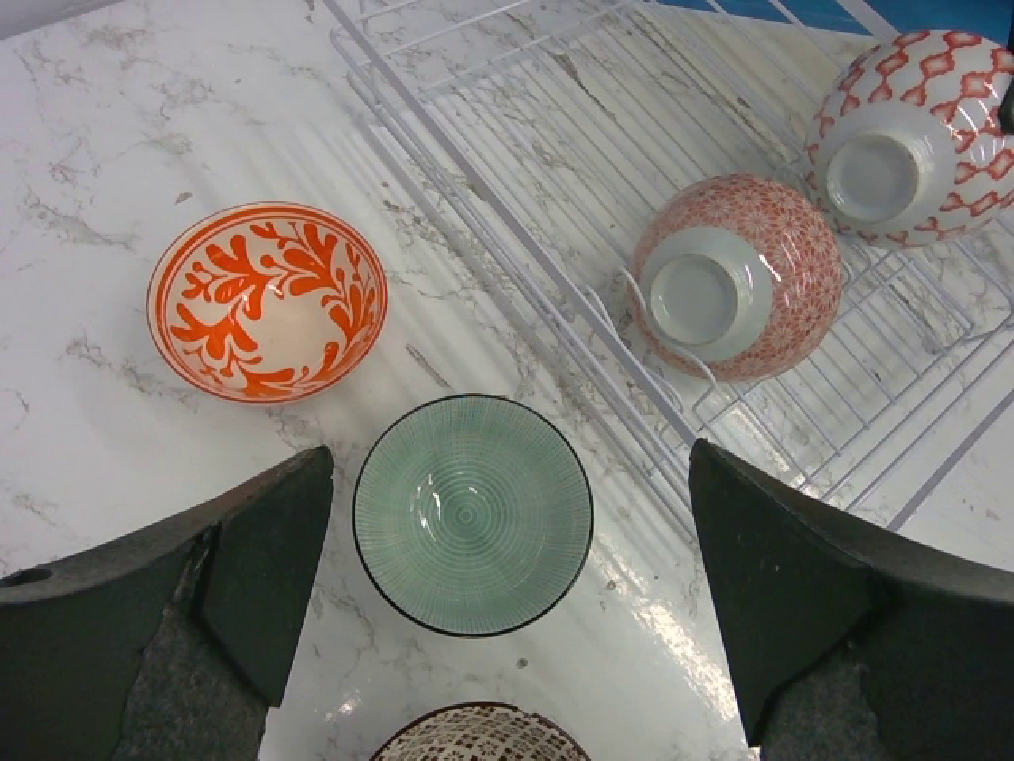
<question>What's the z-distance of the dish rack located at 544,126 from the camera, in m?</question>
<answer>0.462 m</answer>
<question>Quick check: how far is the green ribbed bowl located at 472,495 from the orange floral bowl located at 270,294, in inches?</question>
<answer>6.4 in</answer>
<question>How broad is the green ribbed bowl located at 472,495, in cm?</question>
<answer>11.1 cm</answer>
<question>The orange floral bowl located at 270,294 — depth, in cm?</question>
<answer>35.4 cm</answer>
